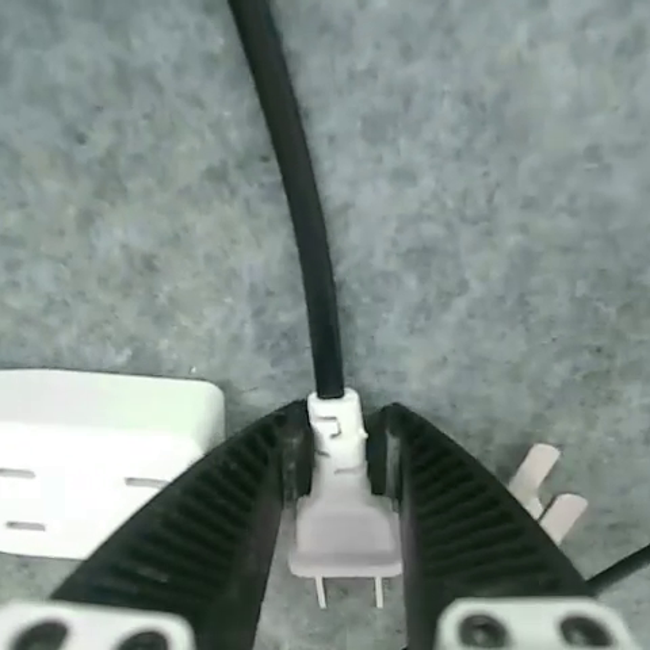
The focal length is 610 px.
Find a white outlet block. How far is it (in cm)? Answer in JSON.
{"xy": [64, 459], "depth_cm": 12.2}
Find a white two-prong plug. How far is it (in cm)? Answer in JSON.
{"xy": [343, 522], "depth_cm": 12.5}
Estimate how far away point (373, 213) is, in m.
0.12
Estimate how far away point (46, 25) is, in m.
0.10
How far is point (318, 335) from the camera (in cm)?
12.1
